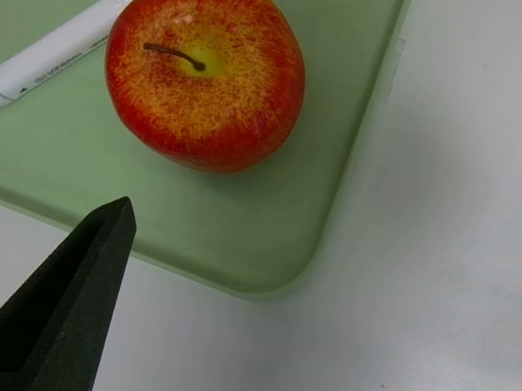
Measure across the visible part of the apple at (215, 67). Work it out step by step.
True size ≈ 7.2 cm
Opposite edges: (129, 129), (284, 18)
Apparent size = sqrt((284 - 129)^2 + (129 - 18)^2) = 191 px
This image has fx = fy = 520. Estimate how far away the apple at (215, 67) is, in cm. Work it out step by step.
Depth = focal length * true size / apparent size = 520 * 7.2 / 191 = 19.6 cm
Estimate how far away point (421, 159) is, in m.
0.243
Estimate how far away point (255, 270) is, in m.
0.254
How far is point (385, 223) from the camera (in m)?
0.245
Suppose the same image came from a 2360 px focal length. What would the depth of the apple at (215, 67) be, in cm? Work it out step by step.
Depth = focal length * true size / apparent size = 2360 * 7.2 / 191 = 89.0 cm
